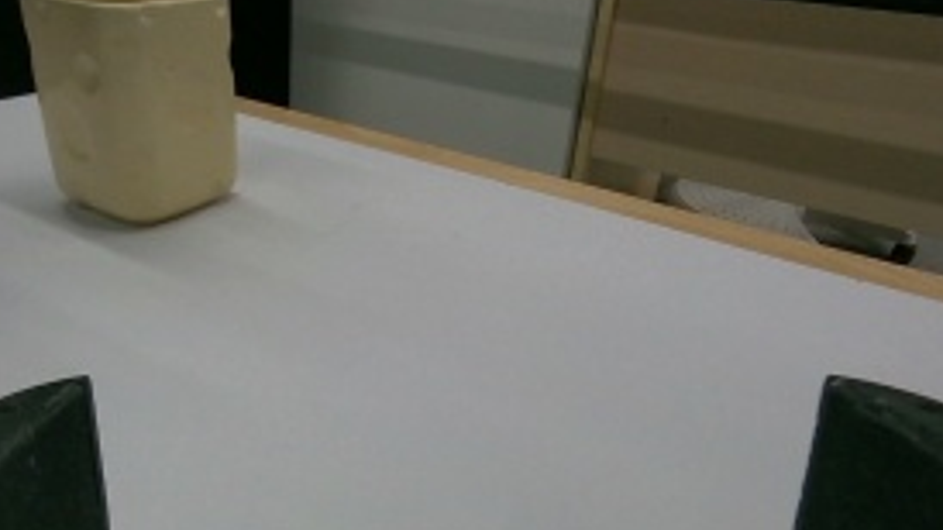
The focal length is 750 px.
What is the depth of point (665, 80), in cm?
138.9
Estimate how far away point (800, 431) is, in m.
0.266
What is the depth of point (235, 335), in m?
0.306
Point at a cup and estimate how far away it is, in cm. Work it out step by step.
Position in the image: (135, 98)
Endpoints: (42, 107), (231, 93)
Size in pixels = √((231 − 42)² + (107 − 93)²) = 190 px
Actual size ≈ 9.6 cm
Distance = focal length × actual size ÷ size in pixels = 750 × 9.6 ÷ 190 = 37.9 cm
